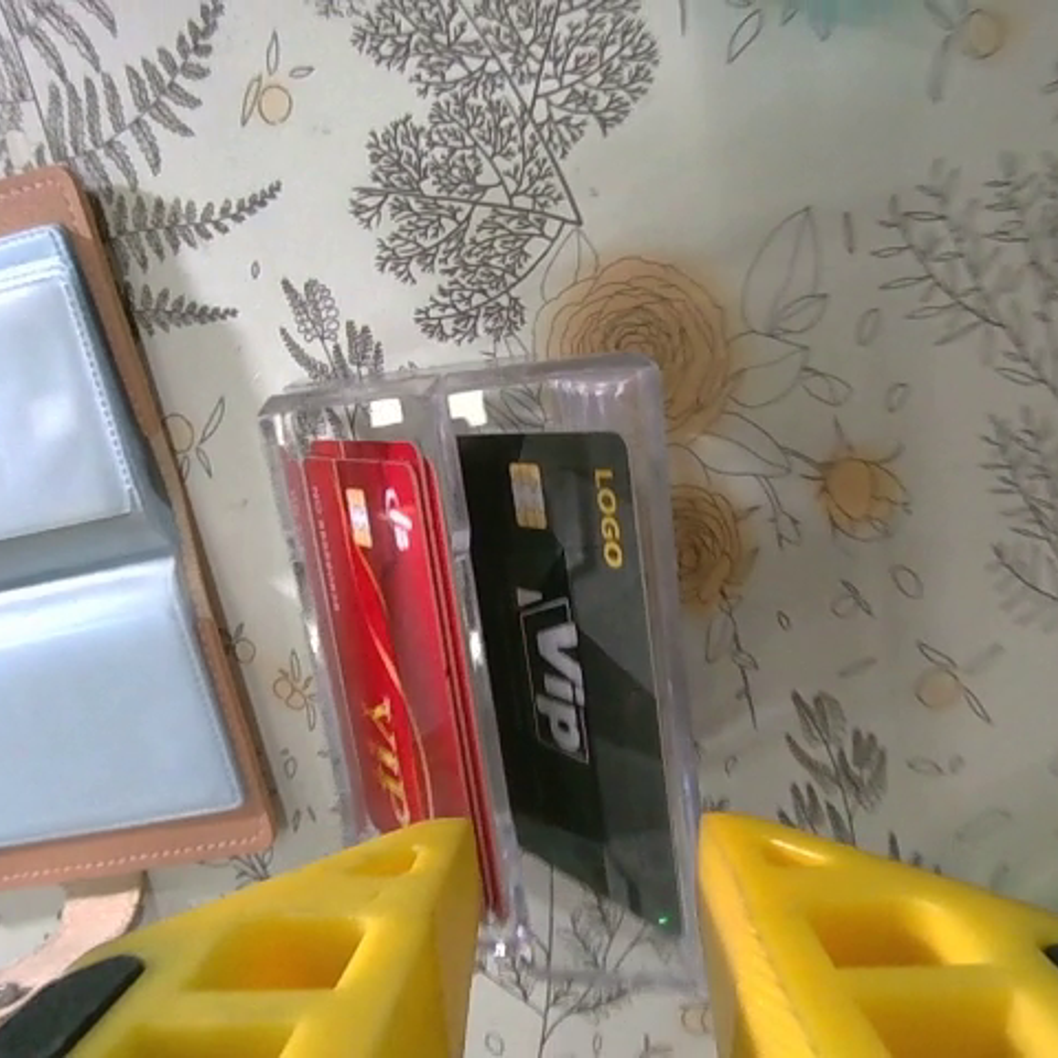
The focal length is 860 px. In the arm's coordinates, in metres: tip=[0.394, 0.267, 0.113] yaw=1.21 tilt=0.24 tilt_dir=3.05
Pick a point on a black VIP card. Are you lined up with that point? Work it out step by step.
Black VIP card: at (560, 640)
Spot straight below the gripper: (602, 688)
Offset right in the image ≈ -0.007 m
Offset up in the image ≈ 0.005 m
Image right, in the arm's axes = (cos(yaw), sin(yaw)) = (cos(1.21), sin(1.21)) = (0.353, 0.936)
Image up, in the arm's axes = (-sin(yaw), cos(yaw)) = (-0.936, 0.353)
Move = offset right × image right + offset up × image up = -0.007 × (0.353, 0.936) + 0.005 × (-0.936, 0.353) = (-0.007, -0.005) m
Goal = tip + move = (0.394, 0.267) + (-0.007, -0.005) = (0.387, 0.262) m
Distance to move = √((-0.007)² + (-0.005)²) = 0.009 m
Lined up (within 0.02 m)? 0.009 < 0.02, so yes
